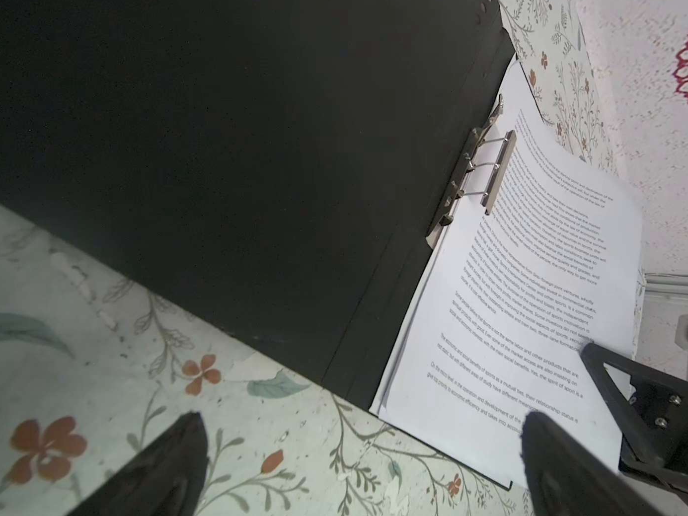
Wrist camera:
Q1. How far is the spot at pixel x=281, y=290 from where the picture was taken? Answer in a sentence.
A1. From the lens, the spot at pixel x=281, y=290 is about 15.3 centimetres away.

Q2. So how far away from us is the spot at pixel x=542, y=155 in this picture? Answer in a sentence.
A2. The spot at pixel x=542, y=155 lies at roughly 31.5 centimetres from the camera.

Q3. Depth of the spot at pixel x=576, y=123 from the viewer? Answer in a sentence.
A3. The z-distance from the camera to the spot at pixel x=576, y=123 is 39.1 centimetres.

Q4. Between the spot at pixel x=576, y=123 and the spot at pixel x=275, y=490, what's the distance? Answer in a sentence.
A4. From the spot at pixel x=576, y=123 to the spot at pixel x=275, y=490 it is 47.3 centimetres.

Q5. Looking at this photo, is the spot at pixel x=77, y=44 or the spot at pixel x=276, y=266 farther from where the picture was taken? Answer in a sentence.
A5. Of the pair the spot at pixel x=77, y=44 and the spot at pixel x=276, y=266, the one farther out is the spot at pixel x=276, y=266.

Q6. From the camera's viewpoint, is the spot at pixel x=275, y=490 closer in than the spot at pixel x=398, y=169?
A6. Yes

Q7. Between the spot at pixel x=276, y=266 and the spot at pixel x=77, y=44, what's the distance? Answer in a sentence.
A7. The spot at pixel x=276, y=266 and the spot at pixel x=77, y=44 are 9.5 centimetres apart.

Q8. Distance of the spot at pixel x=281, y=290 relative to the spot at pixel x=542, y=155? Answer in a sentence.
A8. A string stretched from the spot at pixel x=542, y=155 to the spot at pixel x=281, y=290 would measure 29.9 centimetres.

